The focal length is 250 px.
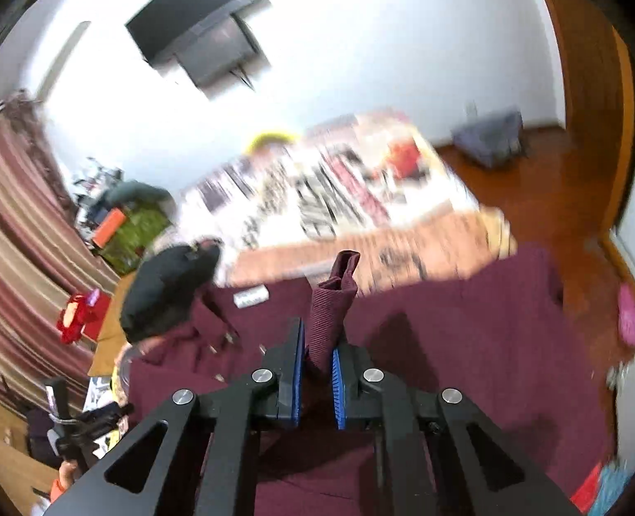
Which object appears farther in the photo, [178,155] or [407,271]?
[178,155]

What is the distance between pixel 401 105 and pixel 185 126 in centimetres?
130.8

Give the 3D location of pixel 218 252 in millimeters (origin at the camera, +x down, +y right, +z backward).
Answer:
(-14, -213, -518)

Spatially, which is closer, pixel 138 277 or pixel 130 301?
pixel 130 301

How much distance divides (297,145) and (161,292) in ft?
1.743

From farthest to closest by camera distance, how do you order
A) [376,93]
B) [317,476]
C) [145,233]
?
1. [145,233]
2. [376,93]
3. [317,476]

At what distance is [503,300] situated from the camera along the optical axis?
7.25 inches

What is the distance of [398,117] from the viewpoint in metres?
0.664

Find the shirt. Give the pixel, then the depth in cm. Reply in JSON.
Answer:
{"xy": [464, 342], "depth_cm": 18.8}

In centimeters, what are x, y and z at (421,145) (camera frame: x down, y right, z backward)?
(-29.5, 27.3, -58.3)

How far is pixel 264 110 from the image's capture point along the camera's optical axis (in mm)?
1268

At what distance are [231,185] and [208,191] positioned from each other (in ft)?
0.256

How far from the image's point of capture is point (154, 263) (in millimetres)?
555

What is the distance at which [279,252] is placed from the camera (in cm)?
44.7

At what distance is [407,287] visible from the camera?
0.278 meters

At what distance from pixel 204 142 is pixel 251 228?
124.3 centimetres

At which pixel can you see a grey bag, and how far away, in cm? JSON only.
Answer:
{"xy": [488, 139], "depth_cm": 100.8}

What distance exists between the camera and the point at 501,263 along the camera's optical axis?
0.206 metres

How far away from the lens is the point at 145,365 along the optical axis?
38.2 cm
